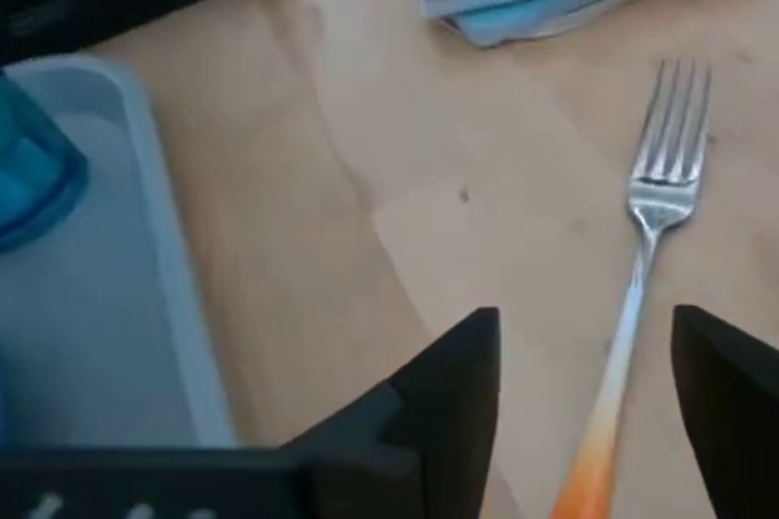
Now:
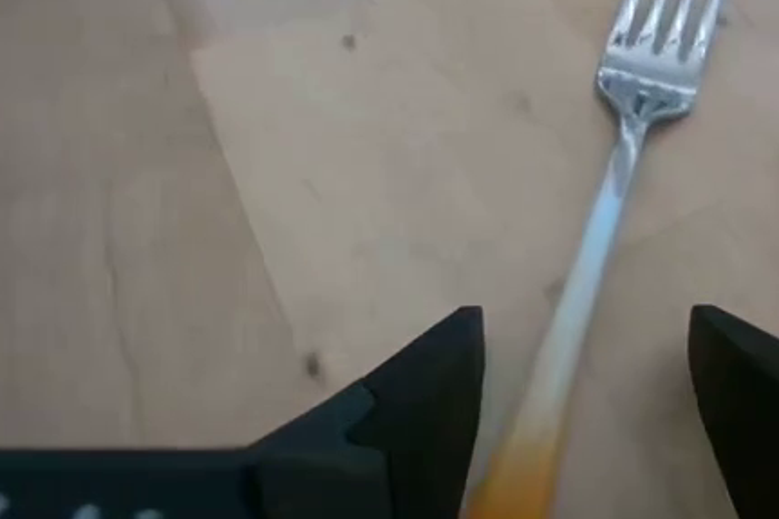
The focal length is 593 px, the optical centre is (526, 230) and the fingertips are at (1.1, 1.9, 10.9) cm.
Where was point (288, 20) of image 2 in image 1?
[423, 185]
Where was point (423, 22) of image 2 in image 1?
[508, 175]
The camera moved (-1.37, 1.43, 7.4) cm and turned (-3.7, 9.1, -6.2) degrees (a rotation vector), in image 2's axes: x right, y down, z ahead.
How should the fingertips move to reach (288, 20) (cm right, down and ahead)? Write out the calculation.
Match in image 1: (423, 185)
Lens distortion: small
Corrected for the turn = (423, 185) rotated by (3.7, -9.1, 6.2) degrees = (329, 127)
Disparity in y = 127 - 20 = 107 px
Pixels from centre = 127 - 230 = -103 px
Depth = (focal length × move down - pixels from centre × move ahead) / disparity = (593 × 1.43 - (-103) × 7.4) / 107 = (847.99 - (-762.2)) / 107 = 1610.19 / 107 = 15.0 cm
Right of the camera = (x - centre x) × depth / focal length = (288 - 526) × 15.0 / 593 = -6.0 cm
Down from the camera = (y - centre y) × depth / focal length = (20 - 230) × 15.0 / 593 = -5.3 cm
From the fingertips = (right, down, depth) - fingertips = (-6.0, -5.3, 15.0) - (1.1, 1.9, 10.9) = (-7.1, -7.2, 4.1) cm
Between the fingers? no
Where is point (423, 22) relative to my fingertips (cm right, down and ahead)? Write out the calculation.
Match in image 1: (508, 175)
Lens distortion: small
Corrected for the turn = (508, 175) rotated by (3.7, -9.1, 6.2) degrees = (420, 128)
Disparity in y = 128 - 22 = 106 px
Pixels from centre = 128 - 230 = -102 px
Depth = (focal length × move down - pixels from centre × move ahead) / disparity = (593 × 1.43 - (-102) × 7.4) / 106 = (847.99 - (-754.8)) / 106 = 1602.79 / 106 = 15.1 cm
Right of the camera = (x - centre x) × depth / focal length = (423 - 526) × 15.1 / 593 = -2.6 cm
Down from the camera = (y - centre y) × depth / focal length = (22 - 230) × 15.1 / 593 = -5.3 cm
From the fingertips = (right, down, depth) - fingertips = (-2.6, -5.3, 15.1) - (1.1, 1.9, 10.9) = (-3.7, -7.2, 4.2) cm
Between the fingers? no
